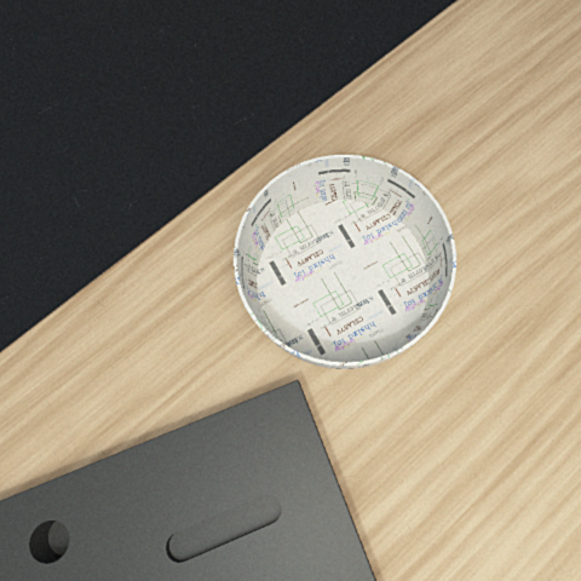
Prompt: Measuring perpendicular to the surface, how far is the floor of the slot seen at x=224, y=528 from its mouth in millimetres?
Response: 6

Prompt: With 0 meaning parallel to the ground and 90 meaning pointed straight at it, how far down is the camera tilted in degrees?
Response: 74

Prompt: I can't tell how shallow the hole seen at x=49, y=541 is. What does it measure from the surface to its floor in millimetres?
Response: 20

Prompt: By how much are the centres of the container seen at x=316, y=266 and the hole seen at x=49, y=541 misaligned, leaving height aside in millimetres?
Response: 217

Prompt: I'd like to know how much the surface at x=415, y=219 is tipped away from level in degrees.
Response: 81

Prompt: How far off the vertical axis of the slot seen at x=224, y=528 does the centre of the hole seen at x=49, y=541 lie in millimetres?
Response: 92

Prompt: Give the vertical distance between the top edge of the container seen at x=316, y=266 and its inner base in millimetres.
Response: 47

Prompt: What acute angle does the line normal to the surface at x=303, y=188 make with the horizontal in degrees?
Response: 6

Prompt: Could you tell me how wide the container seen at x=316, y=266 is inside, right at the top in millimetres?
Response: 119

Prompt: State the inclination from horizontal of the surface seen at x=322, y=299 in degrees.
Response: 0

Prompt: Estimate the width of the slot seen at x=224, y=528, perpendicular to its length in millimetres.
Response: 15

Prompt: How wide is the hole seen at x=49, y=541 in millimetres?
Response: 21

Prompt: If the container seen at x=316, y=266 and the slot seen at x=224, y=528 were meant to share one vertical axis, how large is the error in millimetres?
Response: 157

